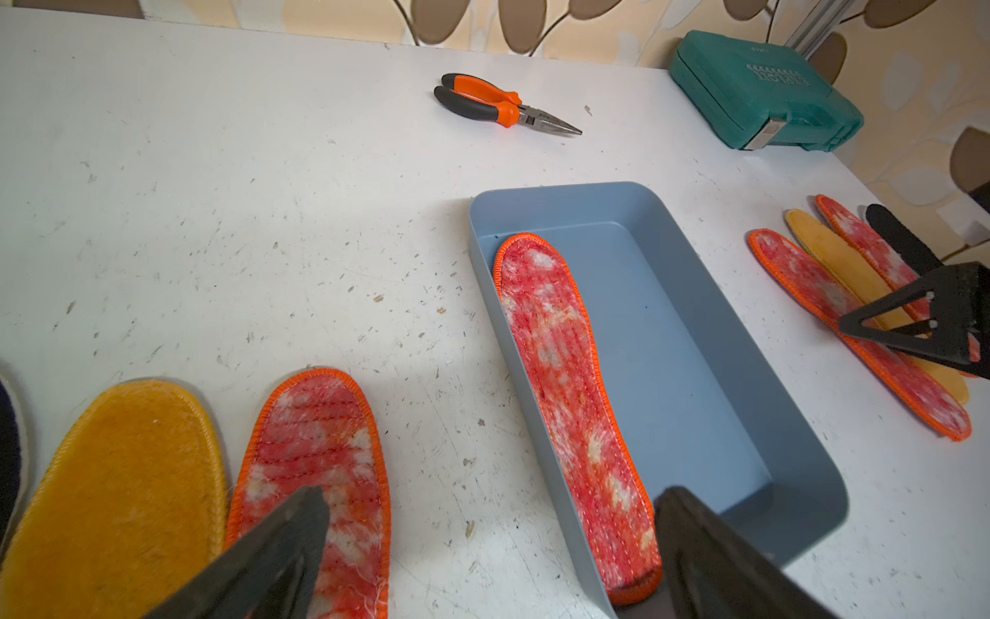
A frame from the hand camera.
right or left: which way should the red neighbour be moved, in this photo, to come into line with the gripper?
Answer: right
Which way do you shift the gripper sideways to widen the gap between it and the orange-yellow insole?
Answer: right
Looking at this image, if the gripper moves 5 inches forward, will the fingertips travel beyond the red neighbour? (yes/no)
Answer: yes
